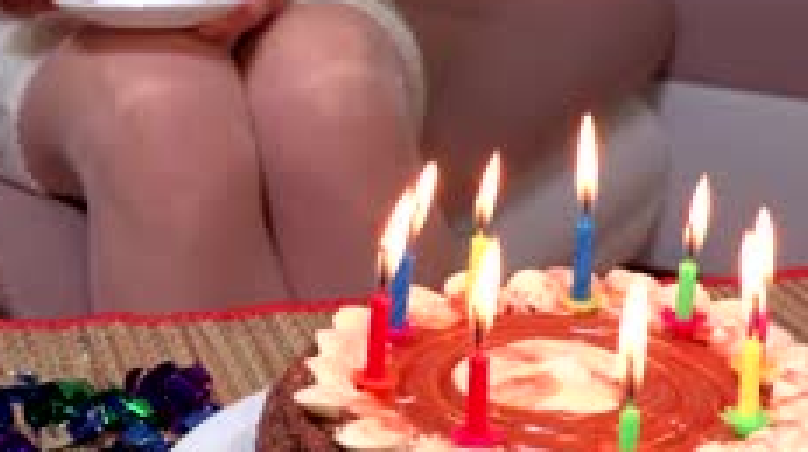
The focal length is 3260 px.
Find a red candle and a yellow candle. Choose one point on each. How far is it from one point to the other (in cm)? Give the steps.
Red candle: at (383, 299), depth ≈ 114.2 cm
Yellow candle: at (753, 334), depth ≈ 113.5 cm
Offset across the image ≈ 12.9 cm
Depth offset = 114.2 − 113.5 = 0.7 cm
Total distance = √(offset across the image² + depth offset²) = √(12.9² + 0.7²) = 12.9 cm
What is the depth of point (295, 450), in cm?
110.7
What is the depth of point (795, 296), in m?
1.49
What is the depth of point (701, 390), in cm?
114.2
